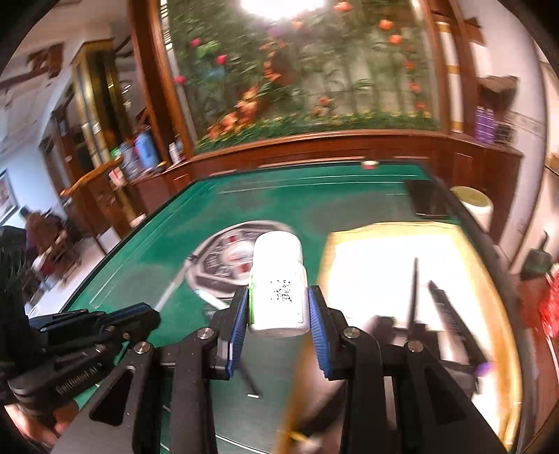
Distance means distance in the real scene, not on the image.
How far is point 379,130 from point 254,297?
4.251ft

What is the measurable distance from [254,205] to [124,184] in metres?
1.910

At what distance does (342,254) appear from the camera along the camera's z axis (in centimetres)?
28.1

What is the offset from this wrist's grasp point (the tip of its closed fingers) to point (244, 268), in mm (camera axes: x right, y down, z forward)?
(-53, 15, 198)

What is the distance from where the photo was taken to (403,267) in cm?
24.1

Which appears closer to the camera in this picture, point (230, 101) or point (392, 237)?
point (392, 237)

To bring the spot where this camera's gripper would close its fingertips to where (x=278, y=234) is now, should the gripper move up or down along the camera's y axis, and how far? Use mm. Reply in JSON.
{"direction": "up", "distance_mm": 37}

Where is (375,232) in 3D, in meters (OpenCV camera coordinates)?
(0.132, -0.003, 0.273)

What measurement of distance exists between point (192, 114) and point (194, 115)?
0.016 m

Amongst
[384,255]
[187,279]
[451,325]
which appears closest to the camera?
[451,325]

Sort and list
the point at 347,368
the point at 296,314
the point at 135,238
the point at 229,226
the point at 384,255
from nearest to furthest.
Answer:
the point at 347,368 < the point at 296,314 < the point at 384,255 < the point at 229,226 < the point at 135,238

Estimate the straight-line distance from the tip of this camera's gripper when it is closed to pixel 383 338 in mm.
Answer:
130

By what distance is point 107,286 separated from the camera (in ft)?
1.172

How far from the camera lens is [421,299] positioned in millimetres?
196

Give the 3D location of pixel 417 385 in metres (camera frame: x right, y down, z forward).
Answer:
(0.044, 0.047, 0.044)

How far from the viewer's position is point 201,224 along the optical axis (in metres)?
0.485

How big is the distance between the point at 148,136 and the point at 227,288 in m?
1.813

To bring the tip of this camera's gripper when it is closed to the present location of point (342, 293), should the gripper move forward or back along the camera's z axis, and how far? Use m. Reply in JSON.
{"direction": "forward", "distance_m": 0.110}

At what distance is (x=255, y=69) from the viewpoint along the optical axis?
1049 millimetres

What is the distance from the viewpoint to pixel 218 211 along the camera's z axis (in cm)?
52.0

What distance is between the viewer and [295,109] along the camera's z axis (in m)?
1.189

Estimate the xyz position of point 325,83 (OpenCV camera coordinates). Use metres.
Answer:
(0.281, -0.914, 1.042)

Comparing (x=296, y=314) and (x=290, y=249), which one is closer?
(x=296, y=314)

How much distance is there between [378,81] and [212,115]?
3.763 ft

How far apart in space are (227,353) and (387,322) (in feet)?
0.605

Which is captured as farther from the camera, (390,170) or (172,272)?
(390,170)

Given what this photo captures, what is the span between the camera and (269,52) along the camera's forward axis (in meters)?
0.952
